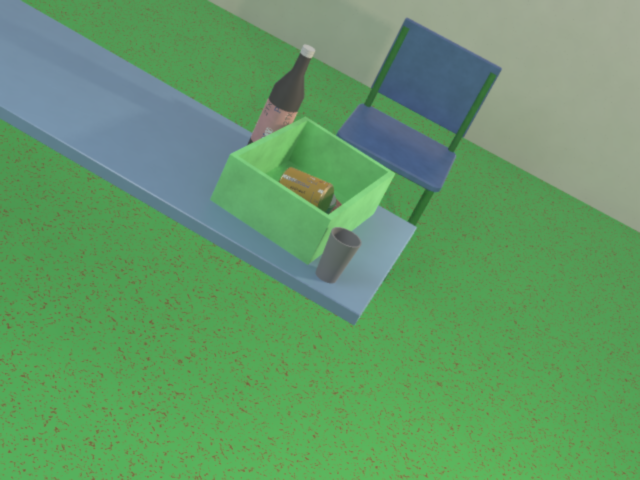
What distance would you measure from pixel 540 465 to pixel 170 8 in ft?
10.292

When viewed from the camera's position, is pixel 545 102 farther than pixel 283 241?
Yes

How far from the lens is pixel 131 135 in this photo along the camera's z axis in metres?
2.520

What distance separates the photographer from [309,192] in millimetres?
2446

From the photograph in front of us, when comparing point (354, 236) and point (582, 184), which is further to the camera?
point (582, 184)

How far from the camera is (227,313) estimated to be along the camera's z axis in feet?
12.278

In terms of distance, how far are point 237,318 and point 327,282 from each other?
142.9cm

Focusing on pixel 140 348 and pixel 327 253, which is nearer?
pixel 327 253

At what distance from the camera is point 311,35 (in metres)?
5.981

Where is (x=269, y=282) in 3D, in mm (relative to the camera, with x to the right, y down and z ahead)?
(-180, 152, 4008)

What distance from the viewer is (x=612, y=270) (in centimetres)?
537.8

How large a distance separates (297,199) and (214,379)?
1231 mm

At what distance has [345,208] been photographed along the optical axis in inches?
94.32

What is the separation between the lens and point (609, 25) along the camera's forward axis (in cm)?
555.8

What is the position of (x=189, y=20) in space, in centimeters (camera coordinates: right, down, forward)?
(-66.4, -111.6, 571.0)

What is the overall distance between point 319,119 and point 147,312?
206.1 cm

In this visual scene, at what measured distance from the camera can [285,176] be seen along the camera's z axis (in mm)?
2467
